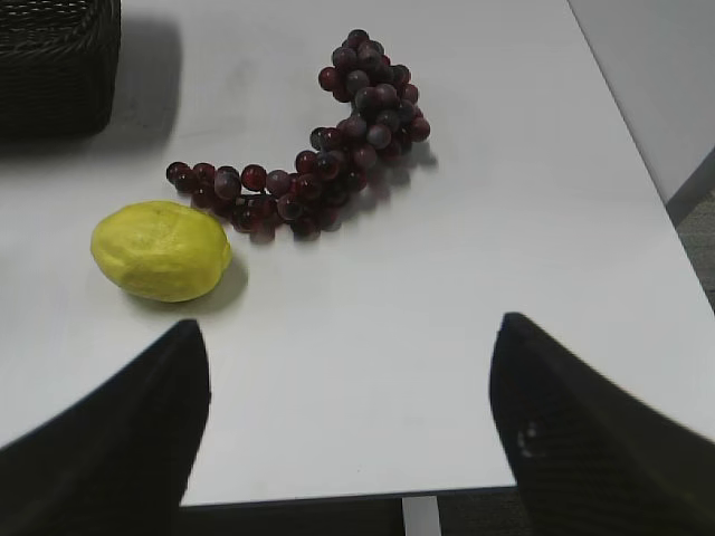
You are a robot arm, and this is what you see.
grape position in the image: (324, 168)
real distance the white table at (469, 223) to point (12, 317) (m): 0.32
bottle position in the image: not in the image
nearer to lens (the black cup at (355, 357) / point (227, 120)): no black cup in view
